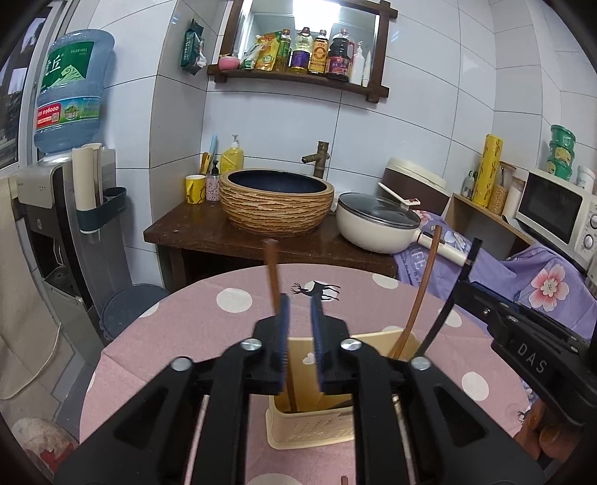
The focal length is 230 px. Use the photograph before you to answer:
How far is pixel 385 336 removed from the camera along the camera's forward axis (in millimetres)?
195

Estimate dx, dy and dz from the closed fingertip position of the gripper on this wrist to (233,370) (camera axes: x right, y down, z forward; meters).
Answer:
(-0.020, 0.005, -0.069)

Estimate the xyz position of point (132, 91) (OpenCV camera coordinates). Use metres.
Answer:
(-0.514, -0.463, 0.452)

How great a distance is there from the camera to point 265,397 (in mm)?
254

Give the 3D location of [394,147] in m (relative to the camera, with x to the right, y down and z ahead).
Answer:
(0.440, -0.426, 0.922)

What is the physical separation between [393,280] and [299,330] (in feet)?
1.017

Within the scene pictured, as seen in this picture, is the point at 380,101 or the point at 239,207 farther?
the point at 380,101

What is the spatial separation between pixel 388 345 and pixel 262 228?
0.505 m

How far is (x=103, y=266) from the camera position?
0.568m

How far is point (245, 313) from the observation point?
39.5 centimetres

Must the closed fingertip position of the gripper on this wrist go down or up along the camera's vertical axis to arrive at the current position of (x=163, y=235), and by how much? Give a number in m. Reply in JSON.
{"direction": "up", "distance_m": 0.049}

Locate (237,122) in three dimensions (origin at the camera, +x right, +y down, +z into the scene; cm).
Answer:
(-26.4, -51.1, 87.8)

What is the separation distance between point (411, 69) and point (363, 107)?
33.9 cm

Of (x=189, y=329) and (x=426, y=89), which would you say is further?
(x=426, y=89)

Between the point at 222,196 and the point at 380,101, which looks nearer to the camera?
the point at 222,196

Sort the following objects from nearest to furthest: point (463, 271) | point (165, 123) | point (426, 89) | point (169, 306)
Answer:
point (463, 271)
point (169, 306)
point (165, 123)
point (426, 89)

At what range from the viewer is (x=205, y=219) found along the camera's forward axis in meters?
0.724

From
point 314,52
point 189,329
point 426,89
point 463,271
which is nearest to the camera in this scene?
point 463,271

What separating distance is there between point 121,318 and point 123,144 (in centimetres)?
56.6

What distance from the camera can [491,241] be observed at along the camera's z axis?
2.786ft

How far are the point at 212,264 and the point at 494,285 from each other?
98.7 cm

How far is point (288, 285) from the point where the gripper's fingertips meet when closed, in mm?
365

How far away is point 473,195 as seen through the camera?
2.886ft

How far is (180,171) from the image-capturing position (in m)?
0.782

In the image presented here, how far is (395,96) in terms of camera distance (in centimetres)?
81.1

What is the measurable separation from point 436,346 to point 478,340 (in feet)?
0.443

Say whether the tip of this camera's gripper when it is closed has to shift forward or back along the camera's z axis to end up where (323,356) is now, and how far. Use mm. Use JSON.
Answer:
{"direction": "back", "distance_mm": 59}
